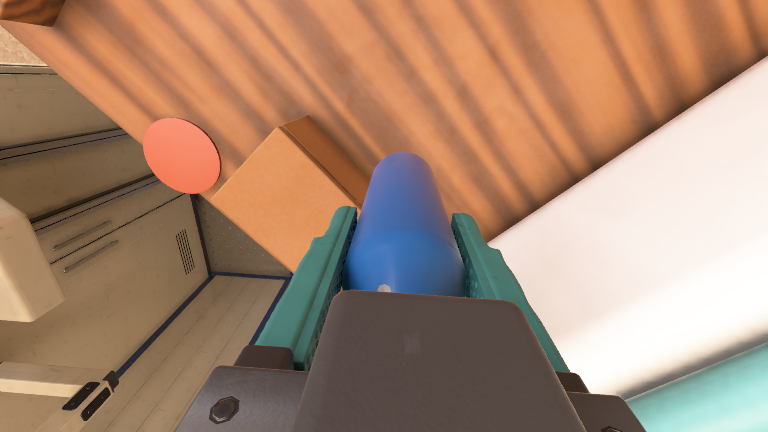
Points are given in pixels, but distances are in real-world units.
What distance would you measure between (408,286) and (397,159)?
5.27 inches

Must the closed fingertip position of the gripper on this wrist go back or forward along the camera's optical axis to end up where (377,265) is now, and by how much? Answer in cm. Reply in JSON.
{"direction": "back", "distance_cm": 6.2}

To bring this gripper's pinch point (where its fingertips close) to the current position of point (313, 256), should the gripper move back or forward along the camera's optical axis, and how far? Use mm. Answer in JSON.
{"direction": "back", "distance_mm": 52}

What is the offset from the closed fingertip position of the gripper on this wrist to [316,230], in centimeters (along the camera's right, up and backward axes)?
(-8.2, -1.1, -14.8)

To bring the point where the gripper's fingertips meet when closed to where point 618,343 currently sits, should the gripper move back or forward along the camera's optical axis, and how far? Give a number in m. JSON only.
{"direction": "forward", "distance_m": 0.051}

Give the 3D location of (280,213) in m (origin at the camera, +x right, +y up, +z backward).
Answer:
(-0.106, 0.003, -0.310)

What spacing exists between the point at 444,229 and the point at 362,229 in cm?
3.5

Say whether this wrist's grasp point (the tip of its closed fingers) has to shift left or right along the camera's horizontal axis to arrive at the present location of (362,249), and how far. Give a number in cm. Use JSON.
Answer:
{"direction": "left", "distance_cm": 1.9}

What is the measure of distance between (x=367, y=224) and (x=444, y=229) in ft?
0.109

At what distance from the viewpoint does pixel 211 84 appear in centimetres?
35.9

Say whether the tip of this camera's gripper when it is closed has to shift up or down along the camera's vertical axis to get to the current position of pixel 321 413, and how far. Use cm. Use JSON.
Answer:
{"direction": "down", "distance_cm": 1.6}

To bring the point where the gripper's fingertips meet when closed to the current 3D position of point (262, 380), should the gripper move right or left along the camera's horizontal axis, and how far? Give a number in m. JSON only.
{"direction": "left", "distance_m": 0.034}

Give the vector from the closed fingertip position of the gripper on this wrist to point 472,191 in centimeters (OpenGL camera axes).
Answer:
(10.6, 3.6, -22.9)

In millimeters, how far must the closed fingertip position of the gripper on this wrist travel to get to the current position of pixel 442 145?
234

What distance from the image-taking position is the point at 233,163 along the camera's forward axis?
1.307 feet

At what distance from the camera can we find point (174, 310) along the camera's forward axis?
3.337 feet

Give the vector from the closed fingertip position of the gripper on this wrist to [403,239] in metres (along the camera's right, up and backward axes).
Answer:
(-0.004, -0.005, 0.057)

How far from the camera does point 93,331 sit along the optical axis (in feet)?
2.419

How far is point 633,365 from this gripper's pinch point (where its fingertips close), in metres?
0.203

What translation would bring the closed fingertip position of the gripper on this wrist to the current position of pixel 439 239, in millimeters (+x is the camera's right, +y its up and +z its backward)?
(10, -5, 53)
